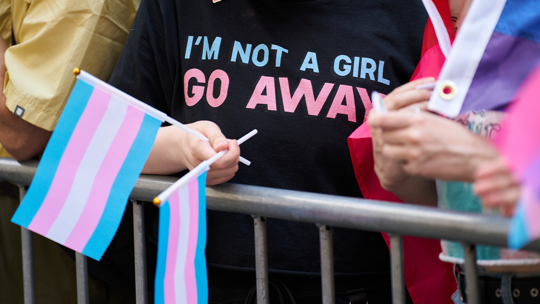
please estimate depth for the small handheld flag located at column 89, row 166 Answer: Around 962 millimetres.
